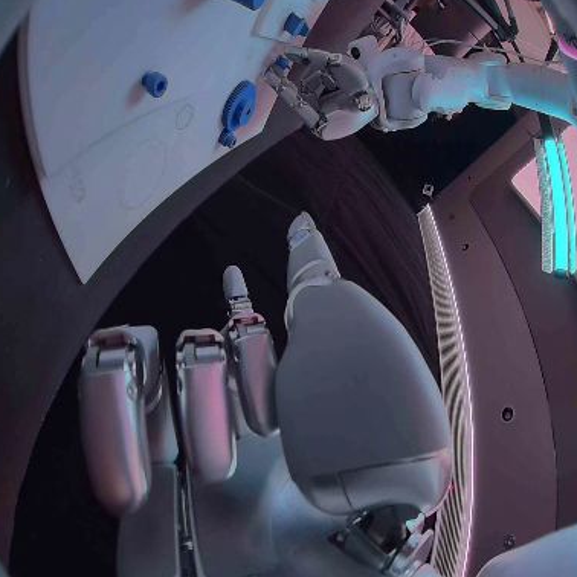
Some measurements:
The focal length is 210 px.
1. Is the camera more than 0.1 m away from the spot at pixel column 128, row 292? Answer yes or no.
Yes
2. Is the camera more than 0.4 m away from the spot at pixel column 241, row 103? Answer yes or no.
No
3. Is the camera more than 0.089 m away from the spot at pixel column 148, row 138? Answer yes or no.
Yes
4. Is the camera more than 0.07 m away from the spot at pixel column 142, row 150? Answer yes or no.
Yes
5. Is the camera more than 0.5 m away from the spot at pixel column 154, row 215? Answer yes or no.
No
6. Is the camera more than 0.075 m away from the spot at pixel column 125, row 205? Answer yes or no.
Yes
